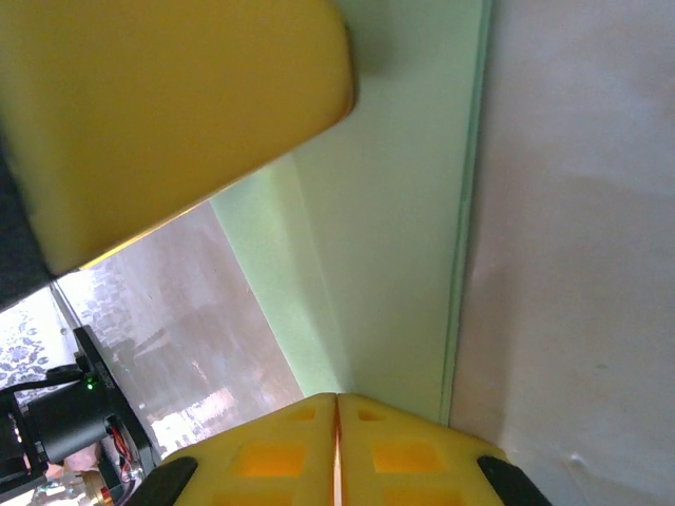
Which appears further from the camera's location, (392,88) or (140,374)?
(140,374)

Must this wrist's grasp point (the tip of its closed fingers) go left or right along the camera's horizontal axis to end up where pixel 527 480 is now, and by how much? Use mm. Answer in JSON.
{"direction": "right", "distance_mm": 26}

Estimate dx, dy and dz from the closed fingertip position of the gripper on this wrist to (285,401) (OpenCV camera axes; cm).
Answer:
(-1.6, 0.7, 2.8)

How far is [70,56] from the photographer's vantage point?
0.034 metres

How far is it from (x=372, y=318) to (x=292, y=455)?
0.028m

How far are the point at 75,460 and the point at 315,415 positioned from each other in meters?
0.847

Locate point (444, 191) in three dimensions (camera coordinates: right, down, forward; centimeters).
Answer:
(1.5, -1.0, 6.0)

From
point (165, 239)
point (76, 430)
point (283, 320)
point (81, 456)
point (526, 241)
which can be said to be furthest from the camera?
point (81, 456)

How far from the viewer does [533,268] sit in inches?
2.10

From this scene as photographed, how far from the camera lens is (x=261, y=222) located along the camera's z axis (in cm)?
10.1

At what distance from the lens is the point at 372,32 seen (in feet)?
0.200

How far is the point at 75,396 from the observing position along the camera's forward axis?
388 millimetres

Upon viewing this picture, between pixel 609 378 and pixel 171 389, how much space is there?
0.732ft

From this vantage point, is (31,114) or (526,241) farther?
(526,241)

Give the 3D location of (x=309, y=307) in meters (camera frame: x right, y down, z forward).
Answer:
(-0.007, 0.012, 0.097)

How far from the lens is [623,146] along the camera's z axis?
42 millimetres

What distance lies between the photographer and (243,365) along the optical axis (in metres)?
0.137

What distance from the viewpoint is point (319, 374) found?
10.2 cm

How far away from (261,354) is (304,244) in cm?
4.9

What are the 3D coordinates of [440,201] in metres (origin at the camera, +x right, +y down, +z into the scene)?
(0.015, -0.008, 0.061)

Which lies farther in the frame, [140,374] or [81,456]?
[81,456]

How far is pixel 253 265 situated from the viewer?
11.1 centimetres

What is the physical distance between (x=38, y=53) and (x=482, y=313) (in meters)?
0.059

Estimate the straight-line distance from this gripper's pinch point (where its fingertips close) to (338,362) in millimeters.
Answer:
12

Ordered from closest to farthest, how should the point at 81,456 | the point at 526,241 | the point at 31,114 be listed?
1. the point at 31,114
2. the point at 526,241
3. the point at 81,456

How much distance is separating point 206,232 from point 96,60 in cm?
9.6

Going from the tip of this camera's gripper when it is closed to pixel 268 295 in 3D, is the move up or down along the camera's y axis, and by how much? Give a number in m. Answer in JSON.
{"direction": "up", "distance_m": 0.025}
